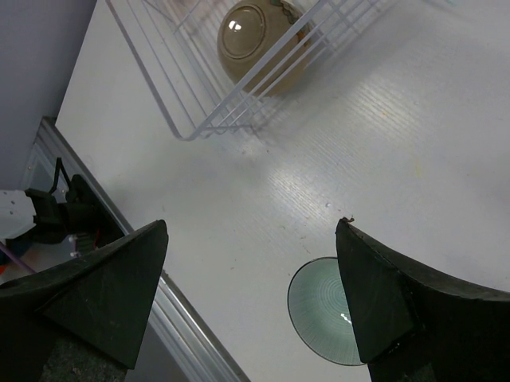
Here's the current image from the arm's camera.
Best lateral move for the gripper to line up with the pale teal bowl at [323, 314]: right.
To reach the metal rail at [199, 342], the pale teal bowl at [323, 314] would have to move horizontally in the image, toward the left.
